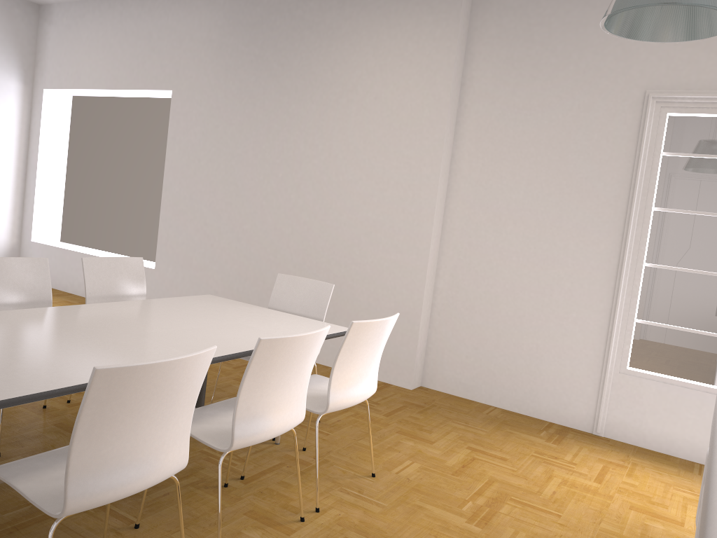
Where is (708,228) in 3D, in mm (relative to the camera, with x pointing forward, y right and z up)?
(4269, 2410, 192)

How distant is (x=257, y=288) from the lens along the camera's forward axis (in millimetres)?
6037

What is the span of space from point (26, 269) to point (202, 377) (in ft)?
6.85

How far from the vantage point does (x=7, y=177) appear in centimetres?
781

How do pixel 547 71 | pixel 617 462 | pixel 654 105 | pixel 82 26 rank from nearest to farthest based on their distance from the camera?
1. pixel 617 462
2. pixel 654 105
3. pixel 547 71
4. pixel 82 26

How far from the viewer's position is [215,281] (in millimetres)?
6321

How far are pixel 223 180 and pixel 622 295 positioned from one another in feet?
12.7

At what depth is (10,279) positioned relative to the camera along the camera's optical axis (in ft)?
11.6

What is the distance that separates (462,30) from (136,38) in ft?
12.7

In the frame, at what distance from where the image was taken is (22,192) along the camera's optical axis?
8.00 meters

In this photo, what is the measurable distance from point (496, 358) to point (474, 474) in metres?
1.52

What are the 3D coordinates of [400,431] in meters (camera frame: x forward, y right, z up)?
(4.16, 0.28, -1.18)

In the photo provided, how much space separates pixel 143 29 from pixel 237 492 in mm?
5589

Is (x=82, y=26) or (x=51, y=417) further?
(x=82, y=26)

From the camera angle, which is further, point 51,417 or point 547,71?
point 547,71

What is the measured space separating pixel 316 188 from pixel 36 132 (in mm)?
4417

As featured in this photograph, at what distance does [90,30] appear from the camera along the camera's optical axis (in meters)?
7.33

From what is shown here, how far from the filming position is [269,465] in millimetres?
3391

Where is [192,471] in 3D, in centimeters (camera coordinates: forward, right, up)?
(320, -86, -111)

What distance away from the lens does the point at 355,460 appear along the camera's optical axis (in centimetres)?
360

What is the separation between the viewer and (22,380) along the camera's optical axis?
7.03 feet

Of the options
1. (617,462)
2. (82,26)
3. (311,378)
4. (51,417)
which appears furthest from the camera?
(82,26)

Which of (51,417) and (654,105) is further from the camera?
(654,105)
